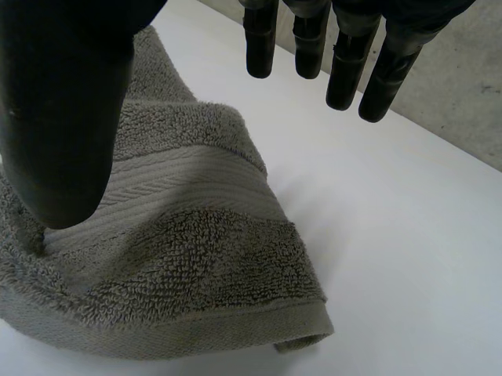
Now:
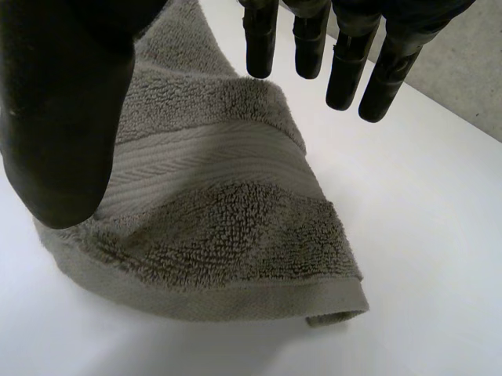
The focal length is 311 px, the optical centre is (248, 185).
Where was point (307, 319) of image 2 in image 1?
[274, 345]
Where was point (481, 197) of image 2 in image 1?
[450, 208]
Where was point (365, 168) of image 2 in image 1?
[335, 185]
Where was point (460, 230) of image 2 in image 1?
[430, 242]
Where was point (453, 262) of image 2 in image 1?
[424, 275]
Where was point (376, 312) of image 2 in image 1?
[347, 333]
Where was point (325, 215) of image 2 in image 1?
[287, 236]
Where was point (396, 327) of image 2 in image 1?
[368, 346]
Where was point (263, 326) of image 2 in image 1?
[229, 356]
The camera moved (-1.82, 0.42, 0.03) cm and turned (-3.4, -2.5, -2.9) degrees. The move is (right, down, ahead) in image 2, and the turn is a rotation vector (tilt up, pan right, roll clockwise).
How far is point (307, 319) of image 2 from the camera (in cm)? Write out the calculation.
Same point in image 1: (274, 345)
Lens distortion: small
Corrected for the turn = (274, 345) rotated by (3.4, 2.5, 2.9) degrees = (279, 324)
Parallax in x = 279 - 307 = -28 px
Pixels from centre = 279 - 248 = 31 px
Depth = (focal length · move right - pixels from centre · move ahead) / parallax = (311 · (-1.82) - 31 · 0.03) / (-28) = (-566.02 - 0.93) / (-28) = -566.95 / (-28) = 20.2 cm
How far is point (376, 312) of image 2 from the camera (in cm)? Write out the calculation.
Same point in image 1: (347, 333)
Lens distortion: small
Corrected for the turn = (347, 333) rotated by (3.4, 2.5, 2.9) degrees = (352, 318)
Parallax in x = 352 - 376 = -24 px
Pixels from centre = 352 - 248 = 104 px
Depth = (focal length · move right - pixels from centre · move ahead) / parallax = (311 · (-1.82) - 104 · 0.03) / (-24) = (-566.02 - 3.12) / (-24) = -569.14 / (-24) = 23.7 cm
